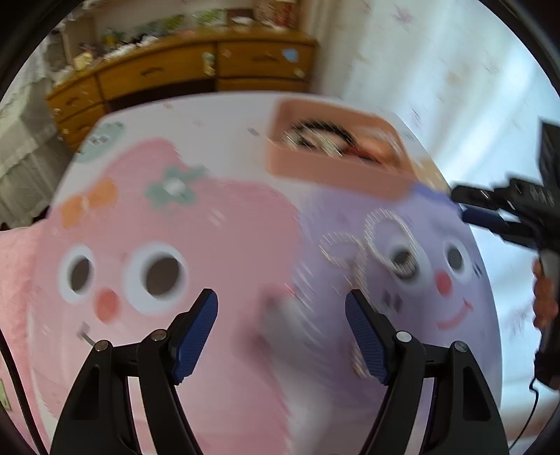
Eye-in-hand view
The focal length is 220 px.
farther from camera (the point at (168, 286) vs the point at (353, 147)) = The point at (353, 147).
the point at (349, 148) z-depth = 263 millimeters.
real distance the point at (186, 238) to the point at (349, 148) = 231 millimeters.
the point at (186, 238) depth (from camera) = 194 millimeters.
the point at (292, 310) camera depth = 175 millimeters.
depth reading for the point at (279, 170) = 233 millimeters.
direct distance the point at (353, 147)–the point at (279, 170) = 117 millimeters.
